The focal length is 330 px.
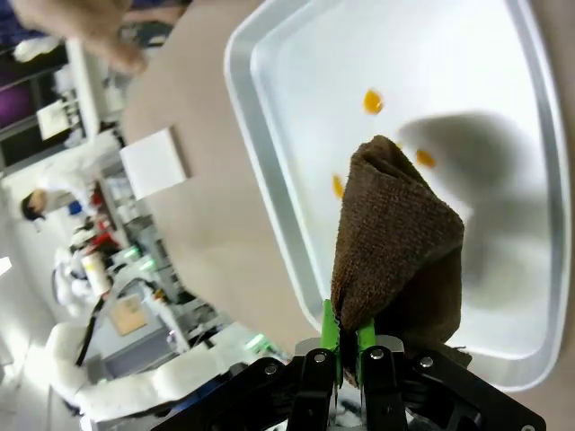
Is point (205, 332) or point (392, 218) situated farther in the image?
point (205, 332)

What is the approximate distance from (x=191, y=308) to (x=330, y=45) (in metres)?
2.44

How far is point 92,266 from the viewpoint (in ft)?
2.36

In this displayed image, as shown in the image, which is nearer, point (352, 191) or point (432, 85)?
point (352, 191)

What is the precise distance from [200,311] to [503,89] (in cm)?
257.8

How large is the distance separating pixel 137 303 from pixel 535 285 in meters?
3.21

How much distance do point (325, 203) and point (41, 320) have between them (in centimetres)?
518.0

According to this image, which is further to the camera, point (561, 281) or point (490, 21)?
point (561, 281)

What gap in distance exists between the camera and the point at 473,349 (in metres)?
0.24

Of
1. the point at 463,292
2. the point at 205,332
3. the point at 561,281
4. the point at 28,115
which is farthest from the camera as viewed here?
the point at 28,115

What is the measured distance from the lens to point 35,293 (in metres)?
4.08

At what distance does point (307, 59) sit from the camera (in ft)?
0.87

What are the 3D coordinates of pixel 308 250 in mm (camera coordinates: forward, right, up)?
(381, 31, -29)

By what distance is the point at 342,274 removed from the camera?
0.12 meters

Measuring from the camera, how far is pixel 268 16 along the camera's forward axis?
0.26 metres

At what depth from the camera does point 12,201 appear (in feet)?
13.62

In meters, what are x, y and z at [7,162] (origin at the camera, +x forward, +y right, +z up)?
(4.168, -4.771, 1.098)

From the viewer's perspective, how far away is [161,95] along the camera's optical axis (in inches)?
22.17

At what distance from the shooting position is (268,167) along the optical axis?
35.4 centimetres

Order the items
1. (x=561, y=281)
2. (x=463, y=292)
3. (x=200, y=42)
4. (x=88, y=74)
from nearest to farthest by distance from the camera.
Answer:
1. (x=561, y=281)
2. (x=463, y=292)
3. (x=200, y=42)
4. (x=88, y=74)

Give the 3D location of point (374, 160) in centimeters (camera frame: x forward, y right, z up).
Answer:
(12.5, 3.6, 2.6)

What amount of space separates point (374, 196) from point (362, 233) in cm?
1.4

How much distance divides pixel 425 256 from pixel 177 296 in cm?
234.2
